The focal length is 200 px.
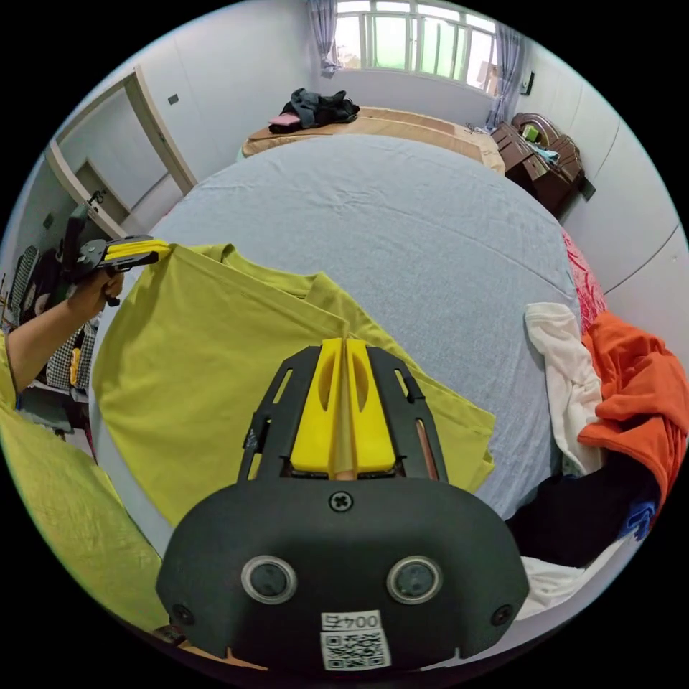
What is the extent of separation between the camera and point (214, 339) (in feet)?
1.046

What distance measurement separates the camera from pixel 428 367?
0.976ft

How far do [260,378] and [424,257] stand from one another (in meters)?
0.376

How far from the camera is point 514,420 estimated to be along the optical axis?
26.3cm

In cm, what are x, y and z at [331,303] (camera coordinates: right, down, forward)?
(-1.7, -7.3, 31.1)

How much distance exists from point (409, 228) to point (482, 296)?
0.211 meters

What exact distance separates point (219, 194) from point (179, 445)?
2.403 ft

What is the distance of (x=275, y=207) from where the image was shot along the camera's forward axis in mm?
419

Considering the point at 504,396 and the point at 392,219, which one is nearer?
the point at 504,396

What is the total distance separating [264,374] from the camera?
0.967 ft

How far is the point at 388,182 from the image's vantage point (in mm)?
434

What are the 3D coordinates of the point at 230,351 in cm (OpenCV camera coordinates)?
(-18.9, 0.3, 31.0)

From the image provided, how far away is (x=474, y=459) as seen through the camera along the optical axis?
0.775 feet

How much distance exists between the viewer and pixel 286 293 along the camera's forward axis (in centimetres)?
31.6

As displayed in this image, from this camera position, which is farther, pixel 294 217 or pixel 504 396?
pixel 294 217

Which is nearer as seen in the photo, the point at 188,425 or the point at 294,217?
the point at 188,425

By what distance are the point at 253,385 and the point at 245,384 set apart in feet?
0.047

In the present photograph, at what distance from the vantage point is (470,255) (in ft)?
1.174

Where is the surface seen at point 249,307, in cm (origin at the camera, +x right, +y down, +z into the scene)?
(-16.0, -7.2, 32.1)

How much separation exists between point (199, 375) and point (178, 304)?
181 millimetres

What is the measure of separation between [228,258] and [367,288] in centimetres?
30.3
